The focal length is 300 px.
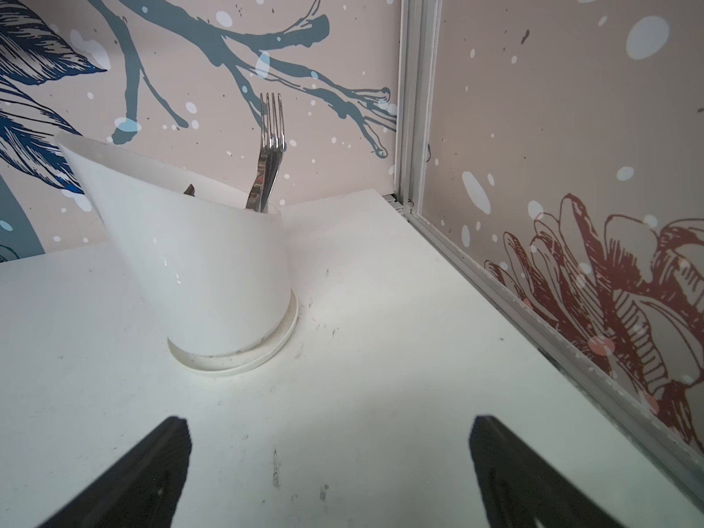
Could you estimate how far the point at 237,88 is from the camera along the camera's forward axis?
411 millimetres

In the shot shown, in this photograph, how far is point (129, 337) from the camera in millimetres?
263

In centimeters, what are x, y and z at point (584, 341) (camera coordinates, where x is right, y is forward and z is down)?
(23.3, 32.5, 7.3)

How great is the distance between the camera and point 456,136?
0.429 meters

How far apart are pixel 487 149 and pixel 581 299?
0.612 feet

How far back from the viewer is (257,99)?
0.426 m

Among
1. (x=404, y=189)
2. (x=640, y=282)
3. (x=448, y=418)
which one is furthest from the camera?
(x=404, y=189)

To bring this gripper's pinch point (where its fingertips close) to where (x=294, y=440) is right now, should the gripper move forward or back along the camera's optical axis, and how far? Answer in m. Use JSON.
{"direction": "forward", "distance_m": 0.104}

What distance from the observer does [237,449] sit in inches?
7.56

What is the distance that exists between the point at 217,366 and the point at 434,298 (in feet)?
0.711

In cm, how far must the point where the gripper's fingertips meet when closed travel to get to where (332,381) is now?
14.6

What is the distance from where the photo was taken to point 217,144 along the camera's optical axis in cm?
43.6

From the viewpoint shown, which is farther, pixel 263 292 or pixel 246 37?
pixel 246 37

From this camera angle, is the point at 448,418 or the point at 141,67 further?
the point at 141,67

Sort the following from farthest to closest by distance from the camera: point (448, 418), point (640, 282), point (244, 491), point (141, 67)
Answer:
point (141, 67)
point (640, 282)
point (448, 418)
point (244, 491)

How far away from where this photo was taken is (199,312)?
0.201m

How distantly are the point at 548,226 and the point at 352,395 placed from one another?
0.858 feet

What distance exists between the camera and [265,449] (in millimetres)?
193

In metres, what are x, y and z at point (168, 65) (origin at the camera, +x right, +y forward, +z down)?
(-0.248, 0.375, -0.249)

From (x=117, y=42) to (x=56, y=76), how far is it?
9.0 centimetres

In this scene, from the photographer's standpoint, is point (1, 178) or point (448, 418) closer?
point (448, 418)

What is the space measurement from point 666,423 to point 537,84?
0.974 ft

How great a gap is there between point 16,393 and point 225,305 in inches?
7.72

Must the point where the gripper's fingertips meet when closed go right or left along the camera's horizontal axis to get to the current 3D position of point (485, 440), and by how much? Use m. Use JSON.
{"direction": "right", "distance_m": 0.047}

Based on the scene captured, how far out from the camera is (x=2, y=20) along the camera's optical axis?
1.007 feet

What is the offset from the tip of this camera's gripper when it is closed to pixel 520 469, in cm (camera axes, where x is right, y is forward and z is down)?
(4.9, -1.8, -0.4)

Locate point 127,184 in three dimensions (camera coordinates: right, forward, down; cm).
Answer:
(-12.1, 14.8, -4.0)
